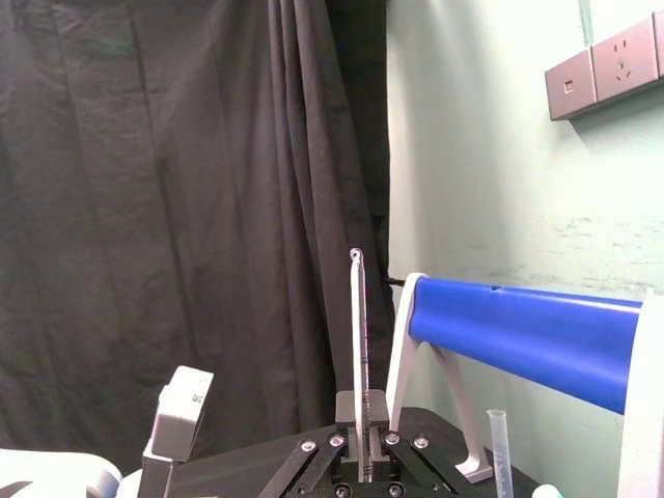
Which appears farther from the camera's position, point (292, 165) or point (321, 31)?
point (292, 165)

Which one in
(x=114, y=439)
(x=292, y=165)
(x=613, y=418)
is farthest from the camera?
(x=114, y=439)

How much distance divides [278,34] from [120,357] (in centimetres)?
94.1

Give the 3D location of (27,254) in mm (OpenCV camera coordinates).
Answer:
(-815, -3, 1069)

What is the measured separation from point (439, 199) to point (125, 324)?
91.3 centimetres

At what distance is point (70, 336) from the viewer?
108.6 cm

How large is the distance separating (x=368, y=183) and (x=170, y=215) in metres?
0.547

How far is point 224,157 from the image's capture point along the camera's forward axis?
44.17 inches

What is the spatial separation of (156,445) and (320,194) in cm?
69.8

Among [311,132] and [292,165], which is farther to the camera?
[292,165]

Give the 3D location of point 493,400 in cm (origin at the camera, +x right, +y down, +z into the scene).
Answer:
(37.6, 34.8, 97.1)

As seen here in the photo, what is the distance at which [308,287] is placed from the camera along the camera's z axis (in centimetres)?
100.7

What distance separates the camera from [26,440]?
3.537 ft

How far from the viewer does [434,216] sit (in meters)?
1.127

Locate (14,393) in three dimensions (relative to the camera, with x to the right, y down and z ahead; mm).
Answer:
(-852, 366, 1072)

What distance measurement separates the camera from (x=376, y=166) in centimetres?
113.2

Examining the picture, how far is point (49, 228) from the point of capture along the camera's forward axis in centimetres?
107.3

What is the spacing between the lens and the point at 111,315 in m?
1.097

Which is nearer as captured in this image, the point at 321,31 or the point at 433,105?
the point at 321,31

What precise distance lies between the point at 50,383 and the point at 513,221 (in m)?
1.230

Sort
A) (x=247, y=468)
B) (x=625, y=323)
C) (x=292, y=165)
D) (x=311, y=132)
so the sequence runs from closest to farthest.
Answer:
(x=625, y=323) < (x=247, y=468) < (x=311, y=132) < (x=292, y=165)

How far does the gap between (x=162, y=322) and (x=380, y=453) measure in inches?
43.13

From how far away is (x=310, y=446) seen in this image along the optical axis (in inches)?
5.47
